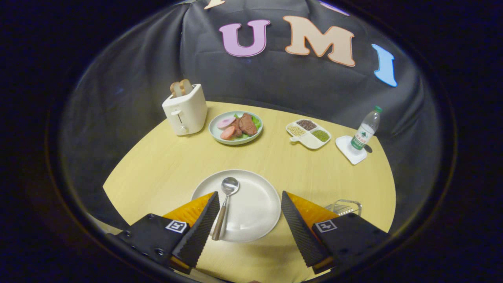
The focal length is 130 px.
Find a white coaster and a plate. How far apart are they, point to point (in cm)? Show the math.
White coaster: at (343, 140), depth ~ 42.4 cm
Plate: at (219, 131), depth ~ 49.8 cm
Offset in the image plane ~ 49.6 cm
Depth offset = 49.8 - 42.4 = 7.4 cm
Distance = sqrt(offset in the image plane**2 + depth offset**2) = sqrt(49.6**2 + 7.4**2) = 50.1 cm
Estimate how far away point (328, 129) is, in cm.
49.1
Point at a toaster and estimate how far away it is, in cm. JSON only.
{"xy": [186, 108], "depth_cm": 39.1}
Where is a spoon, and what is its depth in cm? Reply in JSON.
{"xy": [229, 183], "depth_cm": 30.4}
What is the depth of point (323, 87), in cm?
49.8
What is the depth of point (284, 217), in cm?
25.0
